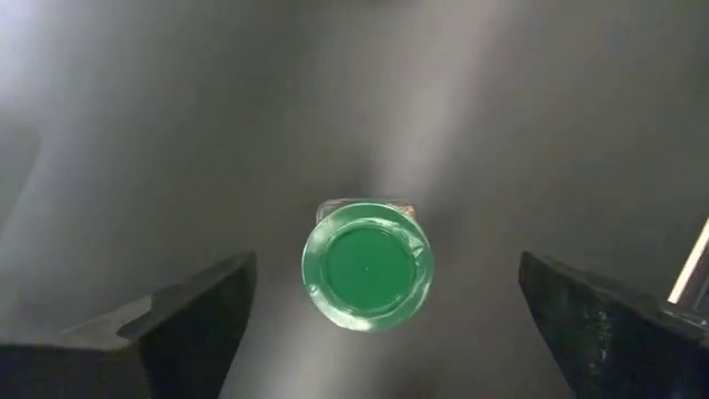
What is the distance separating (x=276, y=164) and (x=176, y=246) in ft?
0.278

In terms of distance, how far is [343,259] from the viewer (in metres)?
0.118

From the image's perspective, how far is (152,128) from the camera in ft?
0.742

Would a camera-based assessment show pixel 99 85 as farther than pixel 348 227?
Yes

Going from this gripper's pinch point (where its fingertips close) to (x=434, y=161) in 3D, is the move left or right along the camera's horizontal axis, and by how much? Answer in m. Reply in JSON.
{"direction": "right", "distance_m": 0.038}

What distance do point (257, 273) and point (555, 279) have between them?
0.185 metres

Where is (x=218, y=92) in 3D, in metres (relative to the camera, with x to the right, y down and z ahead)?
(-0.087, -0.069, 0.223)

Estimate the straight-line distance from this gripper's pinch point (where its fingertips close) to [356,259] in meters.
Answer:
0.013

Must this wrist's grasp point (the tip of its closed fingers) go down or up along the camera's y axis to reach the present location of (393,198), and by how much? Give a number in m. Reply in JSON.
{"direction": "up", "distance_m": 0.021}

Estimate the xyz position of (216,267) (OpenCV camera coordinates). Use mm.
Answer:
(-36, 17, 93)

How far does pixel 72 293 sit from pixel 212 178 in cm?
12.4

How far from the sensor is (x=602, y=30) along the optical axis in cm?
21.5

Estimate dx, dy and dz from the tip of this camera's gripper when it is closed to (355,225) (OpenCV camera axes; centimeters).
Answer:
(-1.1, -1.2, 0.8)

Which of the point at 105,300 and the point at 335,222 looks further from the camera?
the point at 105,300

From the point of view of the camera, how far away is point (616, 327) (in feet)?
0.232

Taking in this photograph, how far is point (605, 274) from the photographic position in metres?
0.226

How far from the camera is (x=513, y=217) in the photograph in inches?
8.86

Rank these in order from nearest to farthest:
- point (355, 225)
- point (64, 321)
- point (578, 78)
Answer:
point (355, 225), point (578, 78), point (64, 321)

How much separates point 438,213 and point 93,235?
224mm

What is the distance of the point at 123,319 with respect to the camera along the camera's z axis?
0.212 feet

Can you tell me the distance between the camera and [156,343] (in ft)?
0.206

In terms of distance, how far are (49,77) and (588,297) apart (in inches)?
11.97

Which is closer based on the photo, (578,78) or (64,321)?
(578,78)

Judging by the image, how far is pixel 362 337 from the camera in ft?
0.767

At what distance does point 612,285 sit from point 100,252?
274mm

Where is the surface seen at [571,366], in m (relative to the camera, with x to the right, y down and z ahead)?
(0.051, 0.039, 0.085)

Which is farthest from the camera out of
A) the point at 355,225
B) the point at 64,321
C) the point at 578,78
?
the point at 64,321
